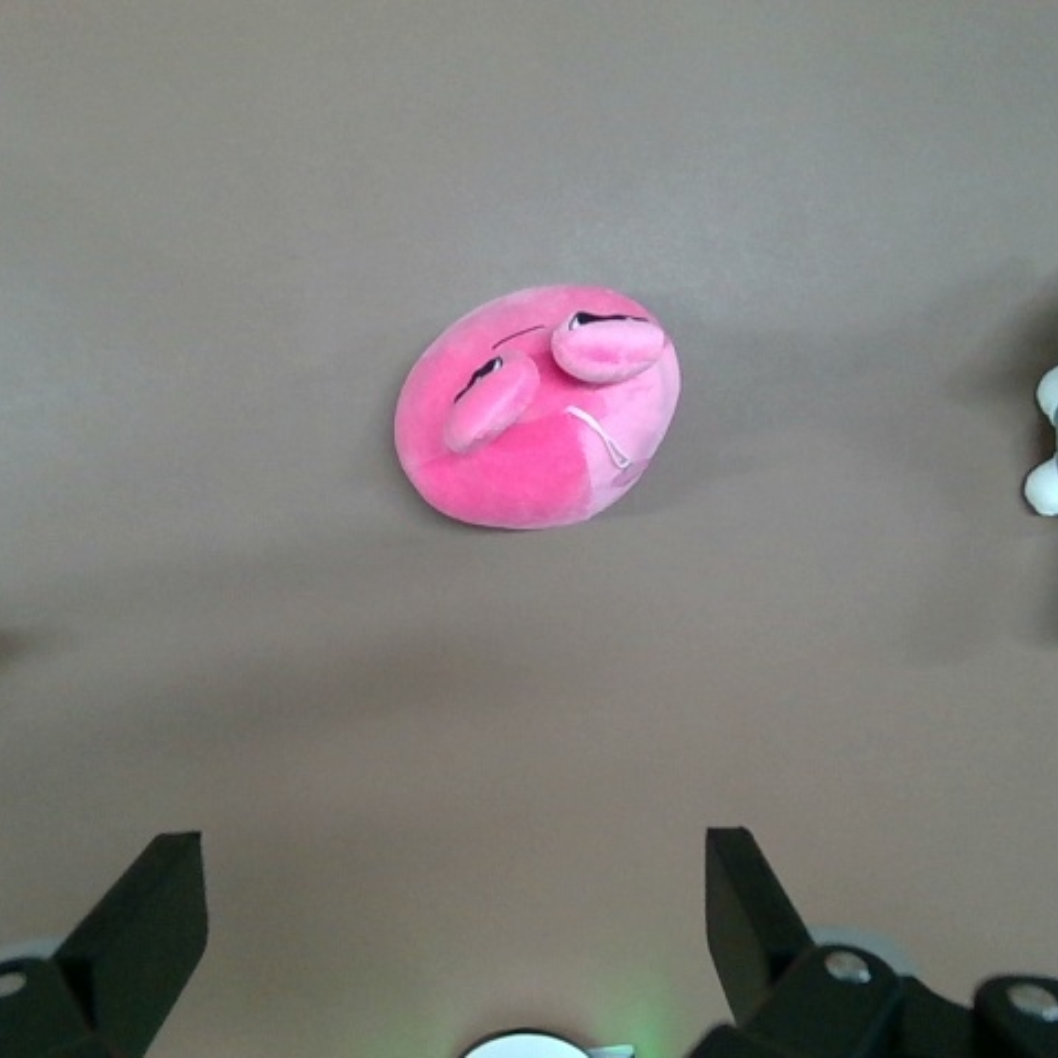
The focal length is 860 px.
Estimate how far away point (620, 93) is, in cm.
59.4
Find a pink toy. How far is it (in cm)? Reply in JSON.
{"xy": [534, 413], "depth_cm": 49.0}
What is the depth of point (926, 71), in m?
0.593
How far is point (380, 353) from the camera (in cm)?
62.2
